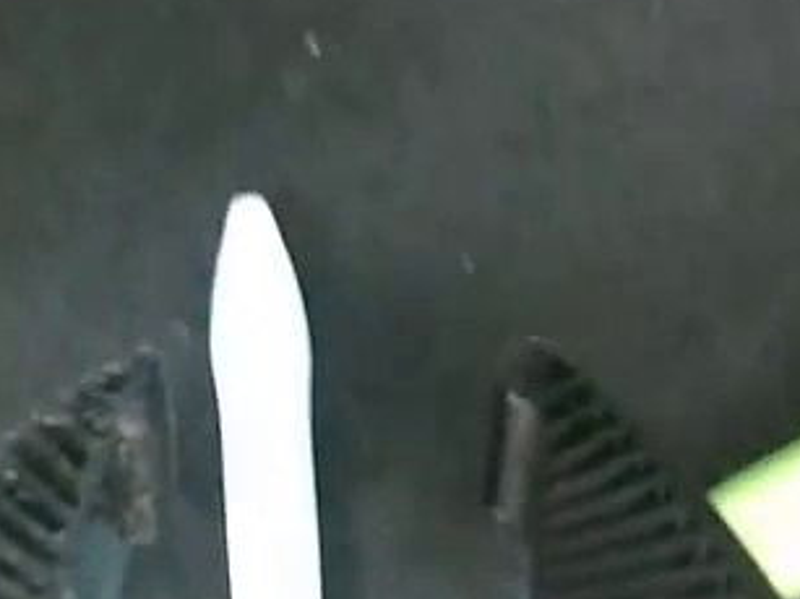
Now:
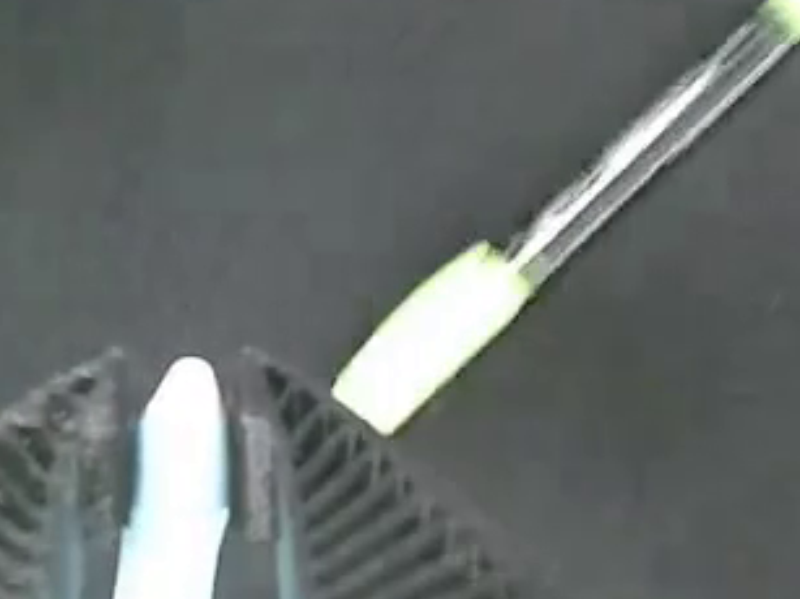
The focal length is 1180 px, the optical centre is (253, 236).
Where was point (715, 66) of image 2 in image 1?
out of view
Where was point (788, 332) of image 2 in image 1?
out of view
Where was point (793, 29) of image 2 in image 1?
out of view
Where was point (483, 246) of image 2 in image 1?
out of view
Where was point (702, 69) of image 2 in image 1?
out of view
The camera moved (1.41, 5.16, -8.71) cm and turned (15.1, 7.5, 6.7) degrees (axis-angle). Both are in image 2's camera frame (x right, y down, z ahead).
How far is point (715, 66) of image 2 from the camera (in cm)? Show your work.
Same point in image 1: out of view, so can't triangulate
Depth ≈ 23.2 cm
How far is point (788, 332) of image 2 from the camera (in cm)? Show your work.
Same point in image 1: out of view, so can't triangulate
Depth ≈ 24.6 cm
